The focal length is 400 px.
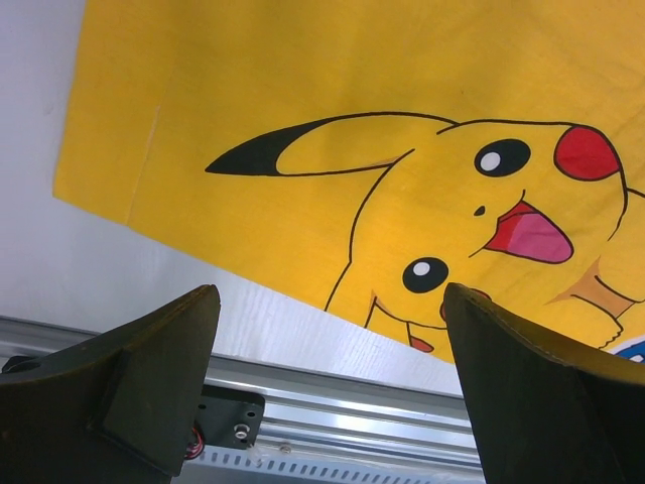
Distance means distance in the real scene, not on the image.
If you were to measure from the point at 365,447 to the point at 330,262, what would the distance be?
0.717ft

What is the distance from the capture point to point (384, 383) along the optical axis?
32.3 cm

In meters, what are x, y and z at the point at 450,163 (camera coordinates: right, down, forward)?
(0.068, -0.043, 0.215)

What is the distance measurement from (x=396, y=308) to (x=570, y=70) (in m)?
0.17

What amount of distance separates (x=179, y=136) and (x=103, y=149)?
1.71 inches

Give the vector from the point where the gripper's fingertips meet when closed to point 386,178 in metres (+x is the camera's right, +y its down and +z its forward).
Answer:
(0.032, -0.055, 0.071)

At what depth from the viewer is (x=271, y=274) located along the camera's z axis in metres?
0.26

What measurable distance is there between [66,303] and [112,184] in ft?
0.35

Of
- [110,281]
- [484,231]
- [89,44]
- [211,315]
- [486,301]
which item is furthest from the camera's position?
[110,281]

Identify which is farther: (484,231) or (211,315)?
(484,231)

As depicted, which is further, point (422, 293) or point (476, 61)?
point (422, 293)

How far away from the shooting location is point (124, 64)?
0.19 meters

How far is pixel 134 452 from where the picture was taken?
8.7 centimetres

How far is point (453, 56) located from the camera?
7.29 inches

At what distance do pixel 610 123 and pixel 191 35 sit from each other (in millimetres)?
214

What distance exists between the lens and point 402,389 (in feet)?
1.08

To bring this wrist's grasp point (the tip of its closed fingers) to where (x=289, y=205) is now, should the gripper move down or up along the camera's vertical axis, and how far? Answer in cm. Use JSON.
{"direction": "up", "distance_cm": 4.1}

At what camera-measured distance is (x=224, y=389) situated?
0.32 m

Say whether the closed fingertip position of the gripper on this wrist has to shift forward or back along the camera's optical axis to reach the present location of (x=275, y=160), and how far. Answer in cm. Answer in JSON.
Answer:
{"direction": "forward", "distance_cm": 6.4}

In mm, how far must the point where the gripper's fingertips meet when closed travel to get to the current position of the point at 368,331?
148

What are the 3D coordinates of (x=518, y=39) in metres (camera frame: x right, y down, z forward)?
(0.089, -0.095, 0.182)

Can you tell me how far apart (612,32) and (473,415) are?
0.603ft

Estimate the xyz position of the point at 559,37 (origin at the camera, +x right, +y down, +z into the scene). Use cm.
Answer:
(10.8, -9.5, 18.1)

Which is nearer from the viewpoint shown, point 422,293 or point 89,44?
point 89,44

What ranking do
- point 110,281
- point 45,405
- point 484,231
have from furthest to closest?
1. point 110,281
2. point 484,231
3. point 45,405

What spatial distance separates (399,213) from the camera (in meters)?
0.23

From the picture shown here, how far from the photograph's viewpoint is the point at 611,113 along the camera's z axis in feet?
0.66
